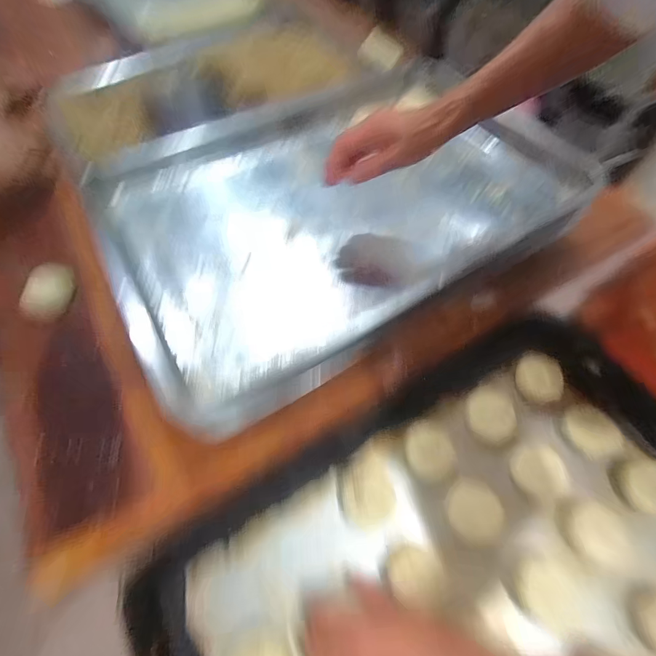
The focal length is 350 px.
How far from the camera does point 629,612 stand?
349 millimetres

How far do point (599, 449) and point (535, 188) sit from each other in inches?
14.06

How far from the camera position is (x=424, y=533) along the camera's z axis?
0.369 meters

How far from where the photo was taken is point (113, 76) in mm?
709

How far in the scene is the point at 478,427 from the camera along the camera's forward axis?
1.403 feet

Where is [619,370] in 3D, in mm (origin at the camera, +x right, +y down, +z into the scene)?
(399, 58, 472)

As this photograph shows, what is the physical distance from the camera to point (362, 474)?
40.6 centimetres

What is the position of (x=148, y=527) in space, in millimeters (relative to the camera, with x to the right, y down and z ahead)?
(-187, 208, 360)

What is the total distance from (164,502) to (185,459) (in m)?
0.046

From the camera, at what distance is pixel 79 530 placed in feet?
1.105

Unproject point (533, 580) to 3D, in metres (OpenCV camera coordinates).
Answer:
(0.218, 0.268, 0.366)

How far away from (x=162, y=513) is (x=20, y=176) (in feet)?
1.902

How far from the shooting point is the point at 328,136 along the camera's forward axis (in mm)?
565

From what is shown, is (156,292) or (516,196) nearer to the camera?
(156,292)

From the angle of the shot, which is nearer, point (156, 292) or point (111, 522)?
point (111, 522)

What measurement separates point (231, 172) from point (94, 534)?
1.592 ft

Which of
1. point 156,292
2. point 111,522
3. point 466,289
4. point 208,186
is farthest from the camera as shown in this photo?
point 208,186

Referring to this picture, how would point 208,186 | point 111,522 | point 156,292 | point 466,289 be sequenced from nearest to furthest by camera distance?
1. point 111,522
2. point 156,292
3. point 466,289
4. point 208,186

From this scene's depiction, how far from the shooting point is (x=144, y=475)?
1.225 ft

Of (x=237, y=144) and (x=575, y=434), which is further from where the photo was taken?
(x=237, y=144)

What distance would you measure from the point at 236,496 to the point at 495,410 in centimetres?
32.8

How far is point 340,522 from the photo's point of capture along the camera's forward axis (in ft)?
1.280

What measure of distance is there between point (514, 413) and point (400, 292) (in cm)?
21.4
